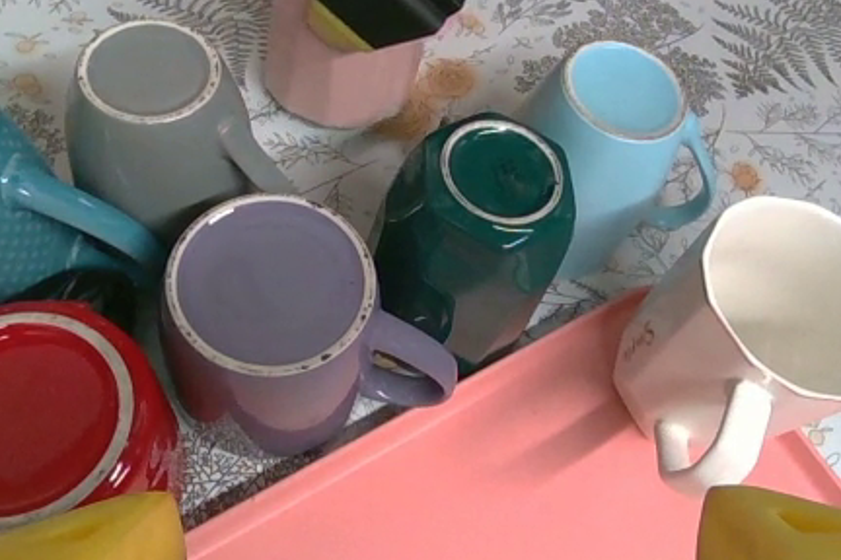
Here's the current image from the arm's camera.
[request] Taking the flat salmon-pink tray at (x=479, y=559) as the reference point, is the inverted light blue mug at (x=633, y=129) to the right or to the left in the picture?
[reply] Right.
[request] What horizontal direction, left or right, takes the inverted lilac mug at (x=275, y=314) to the upright cream mug at (x=781, y=314) in this picture?
[reply] Right.
[request] Would the inverted grey mug at (x=150, y=100) have to shift to the right or to the left to be centred horizontally in the shot?
[reply] Right.
[request] In the photo, is the inverted dark green mug at (x=479, y=216) further right or further left than the pink faceted ceramic mug at (x=308, y=34)?
[reply] Right.
[request] Toward the inverted grey mug at (x=150, y=100), does the inverted dark green mug at (x=479, y=216) need to move up or down in the image?
[reply] Up.
[request] Which vertical direction in the frame gets the flat salmon-pink tray at (x=479, y=559) over to the inverted lilac mug at (x=275, y=314)?
[reply] Up.
[request] With the gripper fingers opening to 0.037 m, is the inverted lilac mug at (x=275, y=314) narrow enough to fit between them?
[reply] No.
